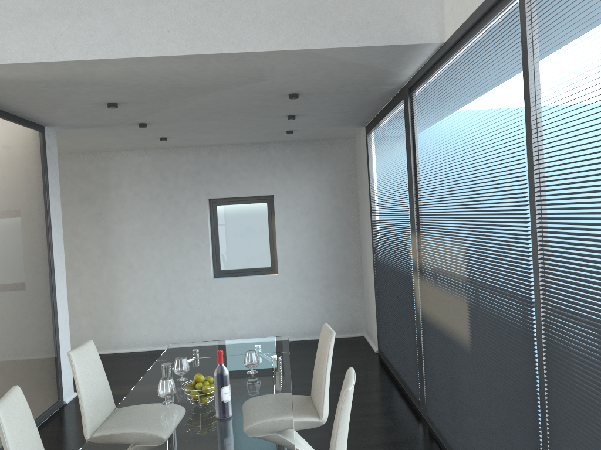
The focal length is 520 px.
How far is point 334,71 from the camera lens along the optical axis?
3684 millimetres

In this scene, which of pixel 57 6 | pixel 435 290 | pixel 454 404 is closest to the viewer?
pixel 57 6

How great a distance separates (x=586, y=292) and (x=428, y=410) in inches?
100

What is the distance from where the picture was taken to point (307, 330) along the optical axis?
709 cm

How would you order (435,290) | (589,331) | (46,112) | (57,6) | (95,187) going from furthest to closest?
(95,187)
(46,112)
(435,290)
(57,6)
(589,331)

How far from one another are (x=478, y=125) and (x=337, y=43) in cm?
99

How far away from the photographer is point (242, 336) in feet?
23.2

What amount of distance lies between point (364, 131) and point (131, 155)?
3.13 meters

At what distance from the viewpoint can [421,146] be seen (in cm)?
392

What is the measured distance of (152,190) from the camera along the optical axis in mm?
6983

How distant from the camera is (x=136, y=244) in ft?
22.9

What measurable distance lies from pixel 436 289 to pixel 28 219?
11.5ft

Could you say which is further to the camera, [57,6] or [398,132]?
[398,132]

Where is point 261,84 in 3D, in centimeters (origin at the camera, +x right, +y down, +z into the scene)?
(-29, -106, 392)

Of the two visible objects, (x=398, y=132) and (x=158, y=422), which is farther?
(x=398, y=132)

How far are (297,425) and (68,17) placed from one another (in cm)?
279

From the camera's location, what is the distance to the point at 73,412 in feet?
15.8

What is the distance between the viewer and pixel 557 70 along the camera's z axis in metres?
1.93

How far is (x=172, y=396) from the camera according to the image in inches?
109

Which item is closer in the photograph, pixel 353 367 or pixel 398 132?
pixel 398 132

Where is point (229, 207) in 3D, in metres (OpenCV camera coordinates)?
(-0.98, -0.25, 7.24)

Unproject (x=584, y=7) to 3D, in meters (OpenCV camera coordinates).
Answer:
(0.96, -0.73, 1.75)

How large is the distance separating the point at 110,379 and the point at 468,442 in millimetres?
4114
